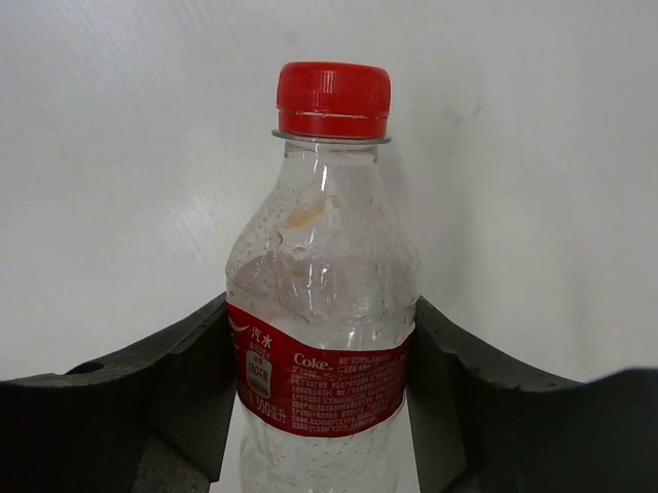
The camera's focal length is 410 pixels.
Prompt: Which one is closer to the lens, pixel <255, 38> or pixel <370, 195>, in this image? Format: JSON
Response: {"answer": "pixel <370, 195>"}

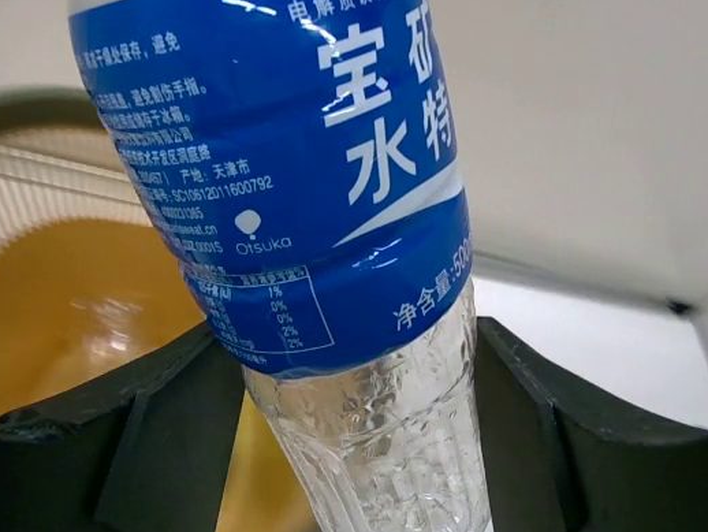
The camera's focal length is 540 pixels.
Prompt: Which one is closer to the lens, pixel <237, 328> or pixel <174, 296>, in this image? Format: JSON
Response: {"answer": "pixel <237, 328>"}

